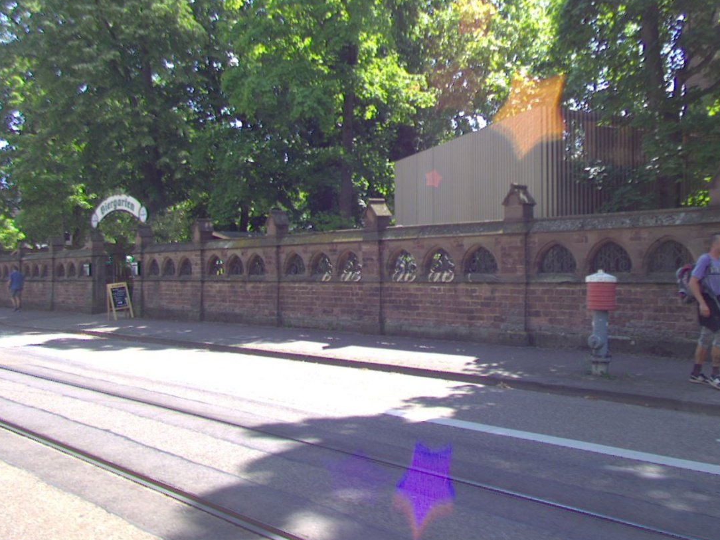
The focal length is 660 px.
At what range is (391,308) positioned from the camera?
45.4 feet

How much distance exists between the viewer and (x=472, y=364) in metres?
10.3

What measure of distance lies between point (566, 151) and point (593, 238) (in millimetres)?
3155

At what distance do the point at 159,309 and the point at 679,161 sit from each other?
15.3 m

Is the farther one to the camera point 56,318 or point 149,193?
point 149,193

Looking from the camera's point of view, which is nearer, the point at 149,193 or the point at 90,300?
the point at 90,300

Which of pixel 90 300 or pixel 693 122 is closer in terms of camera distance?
pixel 693 122

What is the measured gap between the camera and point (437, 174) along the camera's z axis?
679 inches

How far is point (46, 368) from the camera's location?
10.8m

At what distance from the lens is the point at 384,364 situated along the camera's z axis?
34.4 ft

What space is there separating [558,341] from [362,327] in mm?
4569

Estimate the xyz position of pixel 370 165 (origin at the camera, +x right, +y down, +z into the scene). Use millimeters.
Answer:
(408, -3490, 22706)

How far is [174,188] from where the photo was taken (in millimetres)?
28011

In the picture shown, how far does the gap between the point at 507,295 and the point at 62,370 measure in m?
7.43

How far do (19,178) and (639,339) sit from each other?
93.0ft

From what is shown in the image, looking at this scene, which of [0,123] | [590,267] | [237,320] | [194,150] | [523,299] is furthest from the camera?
[0,123]

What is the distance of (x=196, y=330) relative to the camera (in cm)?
1716

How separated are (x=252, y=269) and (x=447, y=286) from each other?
660 cm

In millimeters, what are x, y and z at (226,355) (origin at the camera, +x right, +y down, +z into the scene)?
(-2564, 1615, 13064)

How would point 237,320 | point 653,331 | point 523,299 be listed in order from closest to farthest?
point 653,331 → point 523,299 → point 237,320

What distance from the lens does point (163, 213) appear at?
87.1 ft

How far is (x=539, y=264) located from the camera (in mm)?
11552

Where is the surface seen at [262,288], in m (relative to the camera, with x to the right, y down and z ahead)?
(-2.44, 0.46, 16.97)
